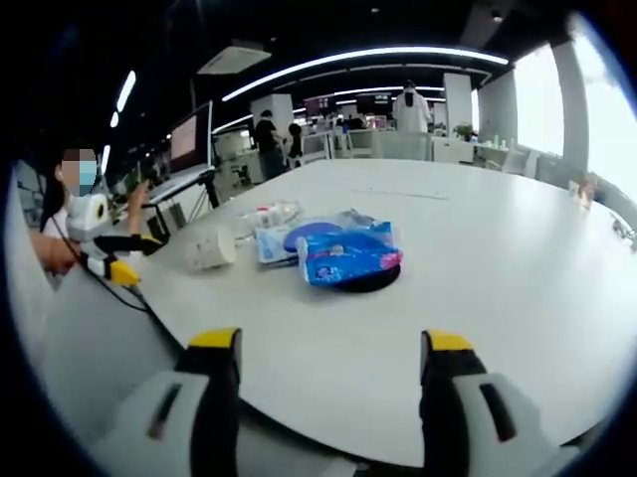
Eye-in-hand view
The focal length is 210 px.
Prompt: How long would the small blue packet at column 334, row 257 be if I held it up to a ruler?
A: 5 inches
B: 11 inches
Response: A

